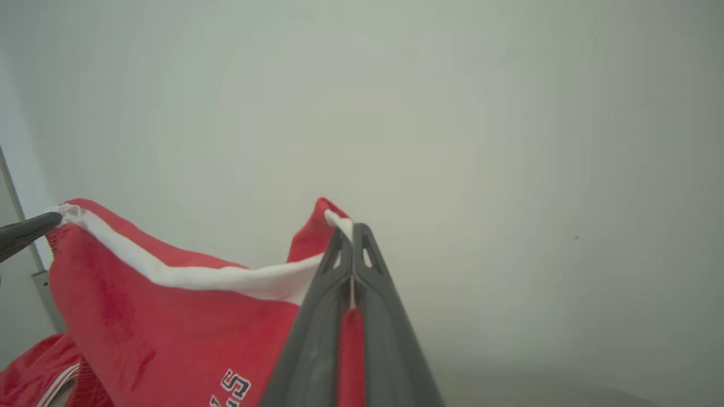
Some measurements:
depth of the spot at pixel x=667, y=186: 41.2 centimetres.
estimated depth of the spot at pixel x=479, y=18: 42.9 centimetres.
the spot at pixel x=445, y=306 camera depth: 58.6 centimetres.
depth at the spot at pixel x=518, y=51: 42.6 centimetres.
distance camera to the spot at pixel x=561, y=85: 42.2 centimetres.
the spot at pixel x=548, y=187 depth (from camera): 47.1 centimetres.
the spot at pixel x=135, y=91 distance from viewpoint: 57.6 centimetres.
